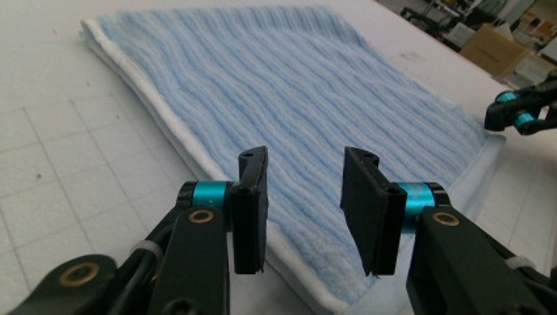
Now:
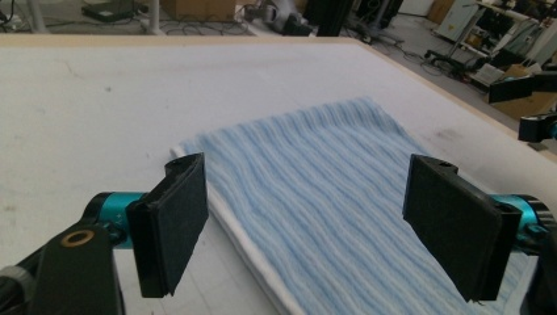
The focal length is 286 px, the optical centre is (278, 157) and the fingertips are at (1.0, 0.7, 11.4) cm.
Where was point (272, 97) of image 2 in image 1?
out of view
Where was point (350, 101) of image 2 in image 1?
[307, 6]
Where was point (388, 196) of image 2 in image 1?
[339, 92]
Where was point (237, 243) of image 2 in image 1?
[156, 115]
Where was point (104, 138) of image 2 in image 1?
out of view
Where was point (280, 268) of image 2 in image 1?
[205, 138]
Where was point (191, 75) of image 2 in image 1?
out of view
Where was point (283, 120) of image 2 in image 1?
[228, 13]
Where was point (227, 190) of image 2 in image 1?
[149, 63]
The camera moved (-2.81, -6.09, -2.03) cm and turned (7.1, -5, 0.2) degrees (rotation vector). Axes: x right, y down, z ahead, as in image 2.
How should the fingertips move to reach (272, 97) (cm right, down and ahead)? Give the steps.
Match in image 1: out of view, so can't triangulate
Depth by eye ≈ 34.4 cm
Right of the camera = (x - centre x) · depth / focal length = (272 - 278) · 34.4 / 286 = -0.7 cm
Down from the camera = (y - centre y) · depth / focal length = (97 - 157) · 34.4 / 286 = -7.2 cm
Offset = (right, down, depth) - fingertips = (-0.7, -7.2, 34.4) - (1.0, 0.7, 11.4) = (-1.7, -7.9, 23.0) cm
Between the fingers? no
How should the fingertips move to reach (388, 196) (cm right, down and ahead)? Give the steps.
Match in image 1: (339, 92)
Lens distortion: small
Corrected for the turn = (339, 92) rotated by (-7.1, 5, -0.2) degrees = (364, 127)
Disparity in y = 127 - 196 = -69 px
Pixels from centre = 127 - 157 = -30 px
Depth = (focal length · move down - pixels from centre · move ahead) / disparity = (286 · (-6.09) - (-30) · (-2.03)) / (-69) = (-1741.74 - 60.9) / (-69) = -1802.64 / (-69) = 26.1 cm
Right of the camera = (x - centre x) · depth / focal length = (388 - 278) · 26.1 / 286 = 10.0 cm
Down from the camera = (y - centre y) · depth / focal length = (196 - 157) · 26.1 / 286 = 3.6 cm
Offset = (right, down, depth) - fingertips = (10.0, 3.6, 26.1) - (1.0, 0.7, 11.4) = (9.0, 2.9, 14.7) cm
Between the fingers? no
